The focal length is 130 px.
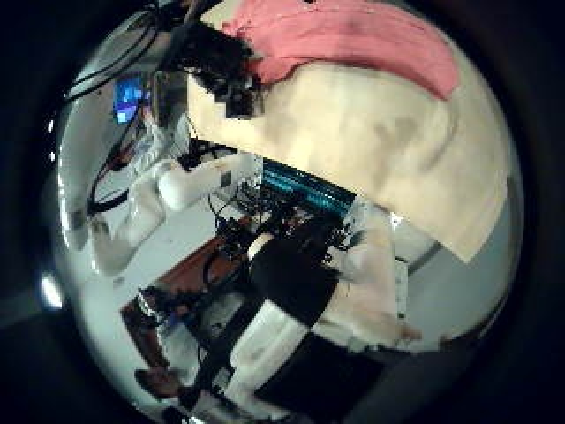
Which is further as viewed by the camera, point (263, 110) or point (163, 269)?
point (163, 269)

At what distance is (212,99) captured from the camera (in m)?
0.383

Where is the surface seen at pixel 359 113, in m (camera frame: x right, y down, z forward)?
(0.156, -0.182, 0.196)

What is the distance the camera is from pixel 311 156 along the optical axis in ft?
0.994

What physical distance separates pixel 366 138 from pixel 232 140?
1.368ft

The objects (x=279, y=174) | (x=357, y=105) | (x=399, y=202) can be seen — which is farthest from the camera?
(x=279, y=174)

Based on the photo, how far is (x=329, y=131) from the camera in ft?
0.821

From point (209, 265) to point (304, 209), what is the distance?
1.786ft

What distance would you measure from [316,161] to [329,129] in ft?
0.260

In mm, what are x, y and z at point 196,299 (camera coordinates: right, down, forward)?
(-376, 421, 477)

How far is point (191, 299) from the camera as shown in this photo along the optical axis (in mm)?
460

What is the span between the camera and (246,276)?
0.591 m

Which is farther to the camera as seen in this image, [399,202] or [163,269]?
[163,269]

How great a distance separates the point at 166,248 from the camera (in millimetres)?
1330

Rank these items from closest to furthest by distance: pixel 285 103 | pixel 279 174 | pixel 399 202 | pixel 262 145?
pixel 399 202 → pixel 285 103 → pixel 262 145 → pixel 279 174

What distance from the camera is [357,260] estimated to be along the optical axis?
0.581 feet

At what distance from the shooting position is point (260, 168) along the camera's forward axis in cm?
47.0

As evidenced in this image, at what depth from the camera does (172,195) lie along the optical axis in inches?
10.64

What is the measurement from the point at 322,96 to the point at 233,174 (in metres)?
0.324

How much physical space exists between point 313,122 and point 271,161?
0.210 meters

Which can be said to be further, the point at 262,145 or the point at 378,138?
the point at 262,145

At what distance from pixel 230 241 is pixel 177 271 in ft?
4.938

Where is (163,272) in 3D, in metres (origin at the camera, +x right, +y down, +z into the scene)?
(-1.288, 0.723, 1.093)
